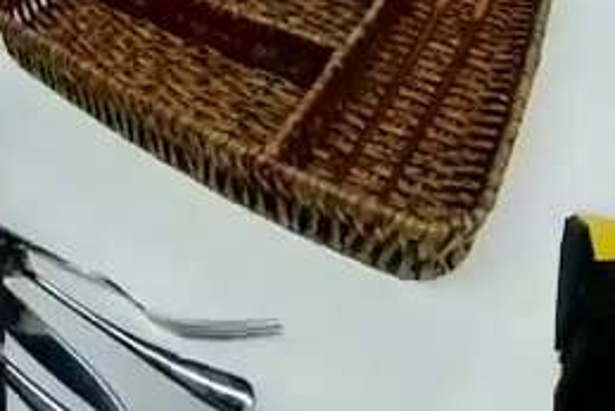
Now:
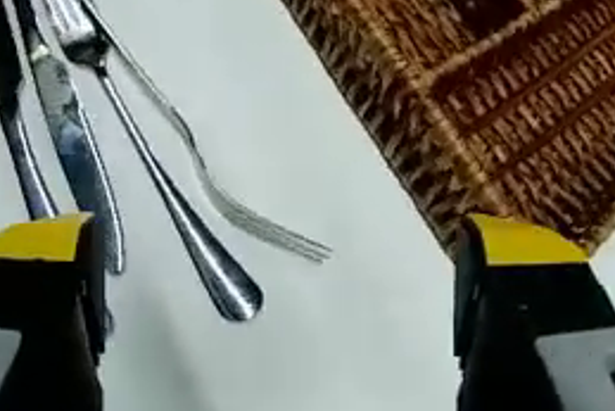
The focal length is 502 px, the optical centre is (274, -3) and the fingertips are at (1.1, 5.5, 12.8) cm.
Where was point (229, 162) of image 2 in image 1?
[162, 294]
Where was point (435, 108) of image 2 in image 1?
[288, 167]
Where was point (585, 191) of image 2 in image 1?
[478, 155]
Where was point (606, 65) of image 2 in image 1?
[445, 48]
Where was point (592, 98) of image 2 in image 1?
[445, 82]
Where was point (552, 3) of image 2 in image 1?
[355, 31]
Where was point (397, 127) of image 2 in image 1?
[276, 198]
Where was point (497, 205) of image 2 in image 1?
[388, 212]
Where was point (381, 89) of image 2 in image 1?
[244, 175]
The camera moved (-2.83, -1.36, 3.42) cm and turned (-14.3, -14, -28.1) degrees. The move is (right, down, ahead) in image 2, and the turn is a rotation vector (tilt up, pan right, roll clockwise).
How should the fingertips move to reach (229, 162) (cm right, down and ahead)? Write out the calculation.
Match in image 1: (162, 294)
Lens distortion: too large to triangulate
Depth ≈ 21.5 cm
Right of the camera ≈ -2.0 cm
Down from the camera ≈ 7.4 cm
From the fingertips = (right, down, depth) - fingertips = (-2.0, 7.4, 21.5) - (1.1, 5.5, 12.8) = (-3.1, 1.9, 8.7) cm
Would the fingertips close on that exact spot? no
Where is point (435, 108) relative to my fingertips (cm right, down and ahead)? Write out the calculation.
Match in image 1: (288, 167)
Lens distortion: too large to triangulate
Depth ≈ 17.9 cm
Right of the camera ≈ 6.0 cm
Down from the camera ≈ 4.2 cm
From the fingertips = (right, down, depth) - fingertips = (6.0, 4.2, 17.9) - (1.1, 5.5, 12.8) = (4.9, -1.3, 5.1) cm
Would the fingertips close on that exact spot? no
